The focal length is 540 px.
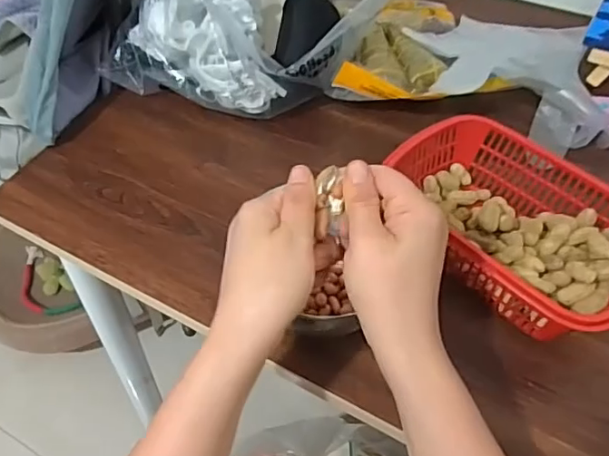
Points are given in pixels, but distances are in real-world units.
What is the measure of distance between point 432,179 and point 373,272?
221mm

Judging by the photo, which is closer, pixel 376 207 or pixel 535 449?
pixel 376 207

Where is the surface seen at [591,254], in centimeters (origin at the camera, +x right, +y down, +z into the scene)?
(21.7, 2.2, 45.3)

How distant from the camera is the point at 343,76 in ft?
1.780

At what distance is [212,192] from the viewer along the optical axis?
1.675 ft

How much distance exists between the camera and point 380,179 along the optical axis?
1.106ft

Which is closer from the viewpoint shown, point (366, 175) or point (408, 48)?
point (366, 175)

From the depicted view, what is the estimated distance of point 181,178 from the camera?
20.58 inches

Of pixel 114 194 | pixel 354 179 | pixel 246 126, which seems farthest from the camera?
pixel 246 126

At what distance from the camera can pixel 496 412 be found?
15.74 inches

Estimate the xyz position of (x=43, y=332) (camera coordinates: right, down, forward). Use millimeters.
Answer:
(-539, 215, 1040)

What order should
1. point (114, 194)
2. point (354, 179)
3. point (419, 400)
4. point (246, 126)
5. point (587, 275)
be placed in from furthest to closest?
point (246, 126) → point (114, 194) → point (587, 275) → point (354, 179) → point (419, 400)

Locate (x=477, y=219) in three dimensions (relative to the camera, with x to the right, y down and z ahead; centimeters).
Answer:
(14.4, -0.6, 48.8)

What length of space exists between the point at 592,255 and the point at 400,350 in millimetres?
222

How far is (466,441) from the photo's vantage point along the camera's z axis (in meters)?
0.299

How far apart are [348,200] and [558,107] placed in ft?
1.069

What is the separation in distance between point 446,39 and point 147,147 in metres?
0.355

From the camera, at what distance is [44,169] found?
51.5cm

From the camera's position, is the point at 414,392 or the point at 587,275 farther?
the point at 587,275

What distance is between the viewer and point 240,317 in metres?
0.289

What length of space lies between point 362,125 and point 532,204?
18.5cm

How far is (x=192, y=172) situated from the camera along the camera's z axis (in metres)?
0.527

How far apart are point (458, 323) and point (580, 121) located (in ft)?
0.855
